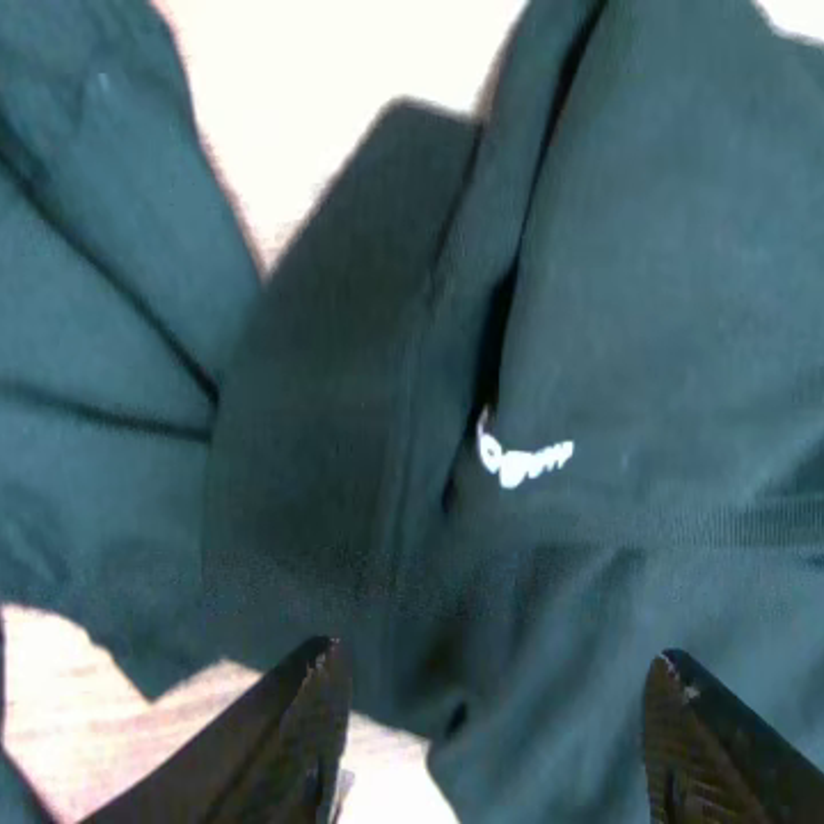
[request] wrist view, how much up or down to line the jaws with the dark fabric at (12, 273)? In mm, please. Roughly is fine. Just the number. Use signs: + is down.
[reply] -15
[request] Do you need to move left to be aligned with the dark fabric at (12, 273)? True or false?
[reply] true
